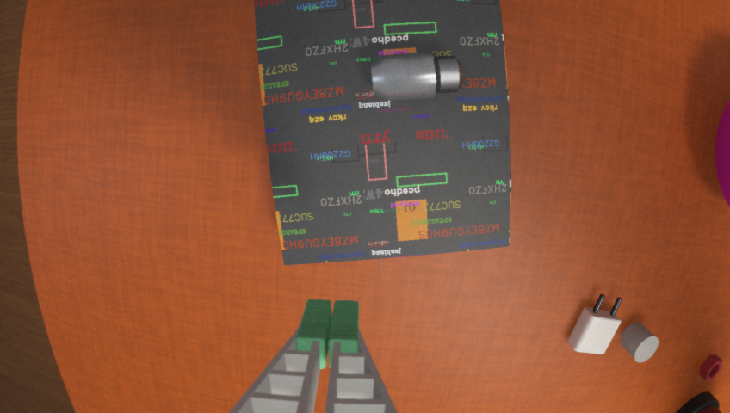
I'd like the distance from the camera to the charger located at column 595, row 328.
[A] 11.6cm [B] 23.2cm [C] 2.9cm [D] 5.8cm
B
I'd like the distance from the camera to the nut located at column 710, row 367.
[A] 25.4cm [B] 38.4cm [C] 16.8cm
A
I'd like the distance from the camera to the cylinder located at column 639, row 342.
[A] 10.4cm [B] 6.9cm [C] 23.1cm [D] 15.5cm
C
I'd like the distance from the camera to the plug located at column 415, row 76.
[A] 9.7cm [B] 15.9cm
B
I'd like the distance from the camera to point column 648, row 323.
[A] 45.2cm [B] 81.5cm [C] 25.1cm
C
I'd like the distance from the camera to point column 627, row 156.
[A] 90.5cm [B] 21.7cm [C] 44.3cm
B
